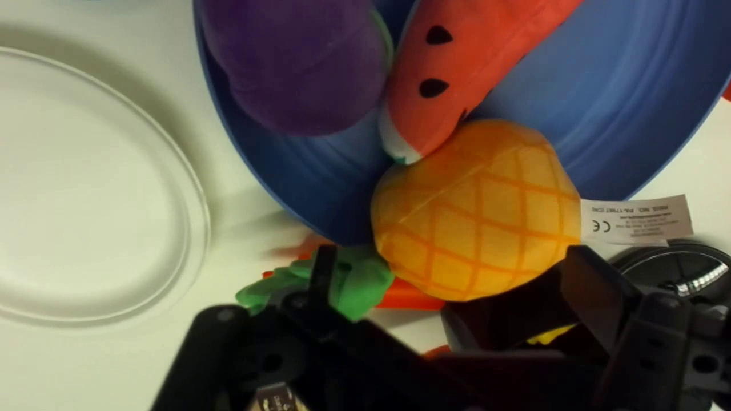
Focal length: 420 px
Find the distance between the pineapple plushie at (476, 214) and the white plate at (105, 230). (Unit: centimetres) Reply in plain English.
The distance from the pineapple plushie at (476, 214) to the white plate at (105, 230) is 22 centimetres.
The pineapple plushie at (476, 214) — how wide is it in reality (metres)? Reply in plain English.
A gripper closing on the pineapple plushie at (476, 214) needs an opening of about 0.09 metres.
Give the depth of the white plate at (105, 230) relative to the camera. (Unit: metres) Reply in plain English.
The white plate at (105, 230) sits 0.25 metres from the camera.
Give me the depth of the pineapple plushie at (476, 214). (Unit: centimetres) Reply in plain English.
From the lens, the pineapple plushie at (476, 214) is about 19 centimetres away.
